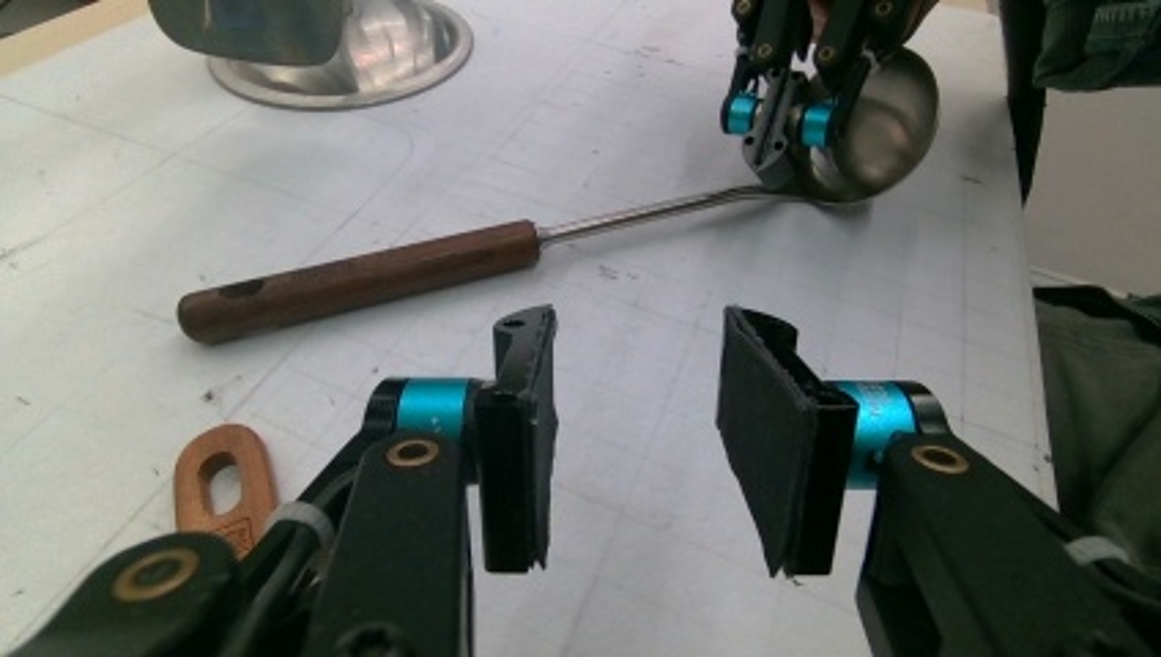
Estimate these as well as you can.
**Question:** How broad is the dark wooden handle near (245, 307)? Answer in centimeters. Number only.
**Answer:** 1.7

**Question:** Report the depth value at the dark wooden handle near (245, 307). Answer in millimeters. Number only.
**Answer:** 198

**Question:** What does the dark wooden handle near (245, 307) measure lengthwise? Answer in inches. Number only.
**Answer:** 4.9

